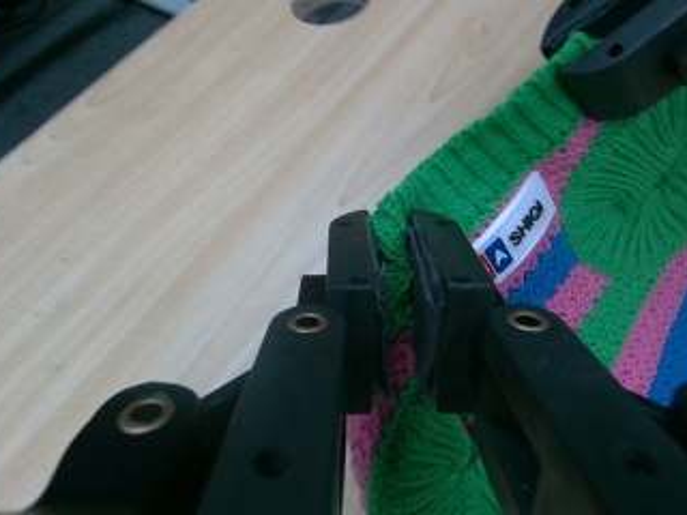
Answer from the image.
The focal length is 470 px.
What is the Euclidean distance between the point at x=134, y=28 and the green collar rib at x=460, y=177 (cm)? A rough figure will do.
171 centimeters
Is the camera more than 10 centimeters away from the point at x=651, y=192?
yep
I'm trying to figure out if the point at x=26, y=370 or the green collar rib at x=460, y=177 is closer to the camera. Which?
the green collar rib at x=460, y=177
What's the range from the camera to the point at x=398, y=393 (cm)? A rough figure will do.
10 centimeters
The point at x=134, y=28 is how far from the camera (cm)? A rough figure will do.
150 centimeters
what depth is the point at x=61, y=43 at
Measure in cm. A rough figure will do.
152 centimeters
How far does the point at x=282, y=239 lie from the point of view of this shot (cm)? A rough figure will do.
21 centimeters
